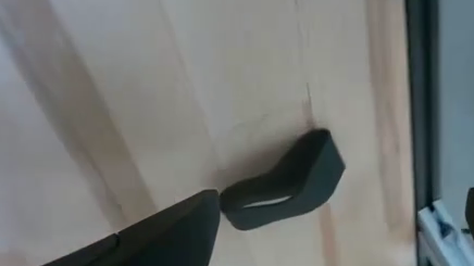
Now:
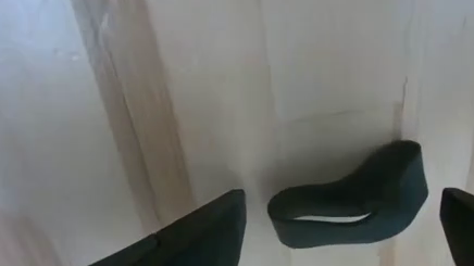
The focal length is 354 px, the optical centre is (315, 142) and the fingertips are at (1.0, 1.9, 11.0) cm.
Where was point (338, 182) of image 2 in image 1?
[269, 172]
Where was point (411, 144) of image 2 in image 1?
[321, 133]
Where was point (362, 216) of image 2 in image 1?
[295, 194]
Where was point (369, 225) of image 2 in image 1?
[301, 200]
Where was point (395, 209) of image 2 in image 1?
[318, 182]
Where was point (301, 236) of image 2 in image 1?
[249, 219]
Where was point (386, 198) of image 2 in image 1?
[309, 178]
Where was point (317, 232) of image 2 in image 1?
[262, 214]
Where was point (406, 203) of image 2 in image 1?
[326, 176]
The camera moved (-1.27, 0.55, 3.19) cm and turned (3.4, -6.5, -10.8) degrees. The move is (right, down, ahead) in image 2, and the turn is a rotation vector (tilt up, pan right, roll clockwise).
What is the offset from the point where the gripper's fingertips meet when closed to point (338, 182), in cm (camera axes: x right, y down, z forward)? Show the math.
In image 1: (269, 172)
Lens distortion: small
Without the rotation = (269, 172) rotated by (-3.4, 6.5, 10.8) degrees = (302, 187)
Parallax in x = 302 - 338 = -36 px
Pixels from centre = 302 - 315 = -13 px
Depth = (focal length * move right - pixels from centre * move ahead) / parallax = (354 * (-1.27) - (-13) * 3.19) / (-36) = (-449.58 - (-41.47)) / (-36) = -408.11 / (-36) = 11.3 cm
Right of the camera = (x - centre x) * depth / focal length = (338 - 315) * 11.3 / 354 = 0.7 cm
Down from the camera = (y - centre y) * depth / focal length = (182 - 142) * 11.3 / 354 = 1.3 cm
Offset = (right, down, depth) - fingertips = (0.7, 1.3, 11.3) - (1.0, 1.9, 11.0) = (-0.3, -0.6, 0.3) cm
Between the fingers? maybe
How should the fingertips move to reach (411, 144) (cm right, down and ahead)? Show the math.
In image 1: (321, 133)
Lens distortion: small
Without the rotation = (321, 133) rotated by (-3.4, 6.5, 10.8) degrees = (361, 159)
Parallax in x = 361 - 411 = -50 px
Pixels from centre = 361 - 315 = 46 px
Depth = (focal length * move right - pixels from centre * move ahead) / parallax = (354 * (-1.27) - 46 * 3.19) / (-50) = (-449.58 - 146.74) / (-50) = -596.32 / (-50) = 11.9 cm
Right of the camera = (x - centre x) * depth / focal length = (411 - 315) * 11.9 / 354 = 3.2 cm
Down from the camera = (y - centre y) * depth / focal length = (144 - 142) * 11.9 / 354 = 0.1 cm
Offset = (right, down, depth) - fingertips = (3.2, 0.1, 11.9) - (1.0, 1.9, 11.0) = (2.2, -1.8, 0.9) cm
Between the fingers? no
